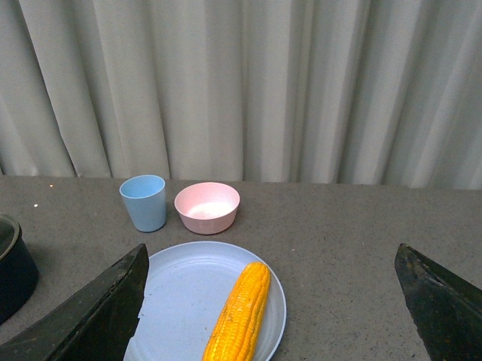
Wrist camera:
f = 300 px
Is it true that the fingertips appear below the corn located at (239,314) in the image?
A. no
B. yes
A.
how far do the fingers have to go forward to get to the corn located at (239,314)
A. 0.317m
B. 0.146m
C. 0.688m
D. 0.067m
B.
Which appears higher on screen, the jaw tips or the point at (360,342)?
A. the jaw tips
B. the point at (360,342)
A.
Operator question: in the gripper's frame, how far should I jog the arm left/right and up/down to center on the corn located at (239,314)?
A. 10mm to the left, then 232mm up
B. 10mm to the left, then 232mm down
B.
